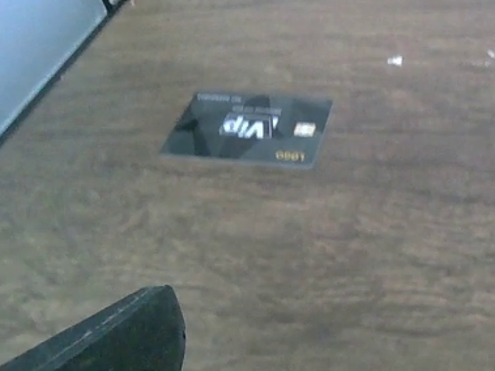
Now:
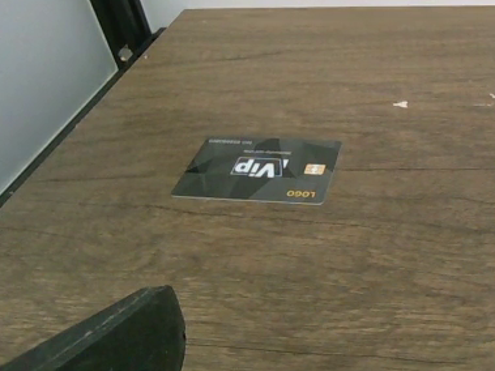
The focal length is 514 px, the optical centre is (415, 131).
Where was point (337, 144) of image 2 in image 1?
[328, 103]
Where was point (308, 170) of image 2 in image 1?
[298, 130]
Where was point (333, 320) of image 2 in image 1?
[319, 288]
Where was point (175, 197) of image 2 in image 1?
[163, 157]
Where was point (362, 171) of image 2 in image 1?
[353, 133]
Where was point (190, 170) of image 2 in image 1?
[178, 127]
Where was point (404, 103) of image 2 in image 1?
[398, 60]
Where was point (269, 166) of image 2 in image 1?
[258, 125]
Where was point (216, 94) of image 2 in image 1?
[205, 46]
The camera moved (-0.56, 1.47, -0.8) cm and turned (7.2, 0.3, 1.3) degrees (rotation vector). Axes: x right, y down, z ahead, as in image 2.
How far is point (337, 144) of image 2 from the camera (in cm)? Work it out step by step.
Same point in image 1: (328, 103)
Lens distortion: small
With the camera's turn undone = (328, 103) rotated by (-7.2, -0.3, -1.3) degrees = (325, 170)
Parallax in y = 170 - 144 = 26 px
Pixels from centre = 170 - 131 = 39 px
Depth = (focal length * move down - pixels from centre * move ahead) / parallax = (514 * 1.47 - 39 * (-0.8)) / 26 = (755.58 - (-31.2)) / 26 = 786.78 / 26 = 30.3 cm
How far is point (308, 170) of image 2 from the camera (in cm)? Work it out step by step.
Same point in image 1: (298, 130)
Lens distortion: small
With the camera's turn undone = (298, 130) rotated by (-7.2, -0.3, -1.3) degrees = (295, 198)
Parallax in y = 198 - 170 = 28 px
Pixels from centre = 198 - 131 = 67 px
Depth = (focal length * move down - pixels from centre * move ahead) / parallax = (514 * 1.47 - 67 * (-0.8)) / 28 = (755.58 - (-53.6)) / 28 = 809.18 / 28 = 28.9 cm
